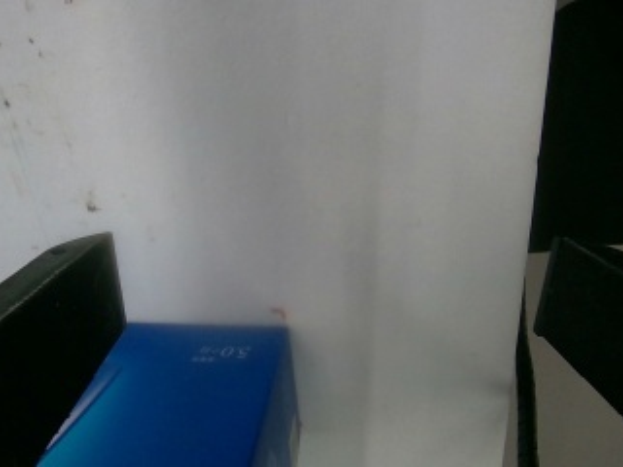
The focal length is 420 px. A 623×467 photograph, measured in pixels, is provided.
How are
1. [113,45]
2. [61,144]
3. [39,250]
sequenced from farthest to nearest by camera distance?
[39,250]
[61,144]
[113,45]

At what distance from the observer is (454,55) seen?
0.673 ft

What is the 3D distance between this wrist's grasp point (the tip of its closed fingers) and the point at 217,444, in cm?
12.8

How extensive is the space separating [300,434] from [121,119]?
0.248m

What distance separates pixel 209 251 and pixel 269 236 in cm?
4.1

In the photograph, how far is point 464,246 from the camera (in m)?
0.242

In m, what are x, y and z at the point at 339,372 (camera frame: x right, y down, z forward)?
(0.018, 0.093, 0.285)

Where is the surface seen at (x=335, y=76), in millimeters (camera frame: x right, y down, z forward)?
(12, -79, 214)

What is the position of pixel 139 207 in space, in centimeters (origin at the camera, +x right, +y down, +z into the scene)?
(-10.6, -1.6, 25.3)

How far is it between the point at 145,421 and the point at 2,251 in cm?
16.9

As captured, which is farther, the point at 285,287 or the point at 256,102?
the point at 285,287

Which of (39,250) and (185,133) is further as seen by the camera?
(39,250)

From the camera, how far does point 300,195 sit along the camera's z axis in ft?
0.787

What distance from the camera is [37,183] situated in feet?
0.835

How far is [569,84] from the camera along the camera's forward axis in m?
0.315

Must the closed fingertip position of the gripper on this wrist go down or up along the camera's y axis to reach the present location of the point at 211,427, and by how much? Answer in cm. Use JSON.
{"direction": "down", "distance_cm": 8.6}

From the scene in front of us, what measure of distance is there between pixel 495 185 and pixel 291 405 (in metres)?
0.180

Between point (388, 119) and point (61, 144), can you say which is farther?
point (61, 144)

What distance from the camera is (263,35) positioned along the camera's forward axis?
0.688ft

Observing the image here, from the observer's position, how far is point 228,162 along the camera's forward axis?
0.776ft

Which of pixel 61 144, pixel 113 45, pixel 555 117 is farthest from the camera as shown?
pixel 555 117

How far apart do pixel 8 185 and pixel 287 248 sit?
0.183 m

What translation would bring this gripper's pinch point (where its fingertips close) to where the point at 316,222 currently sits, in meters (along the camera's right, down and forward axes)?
(0.000, -0.014, 0.131)

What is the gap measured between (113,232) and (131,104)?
83 millimetres

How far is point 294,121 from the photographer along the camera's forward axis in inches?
8.84

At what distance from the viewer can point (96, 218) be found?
25.9 cm

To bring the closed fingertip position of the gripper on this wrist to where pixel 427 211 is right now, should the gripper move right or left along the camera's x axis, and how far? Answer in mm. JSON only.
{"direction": "right", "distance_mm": 60}
